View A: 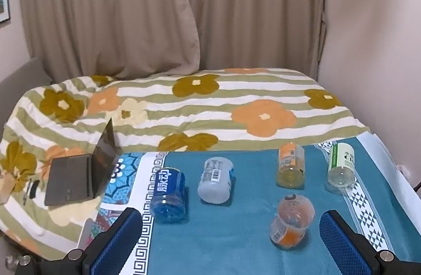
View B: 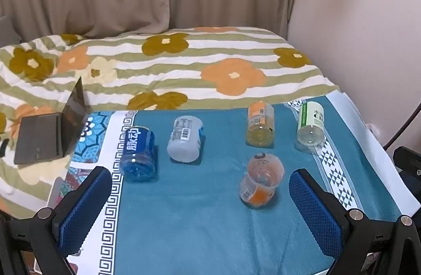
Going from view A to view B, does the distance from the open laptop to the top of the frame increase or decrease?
decrease
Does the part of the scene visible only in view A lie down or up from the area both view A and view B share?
up
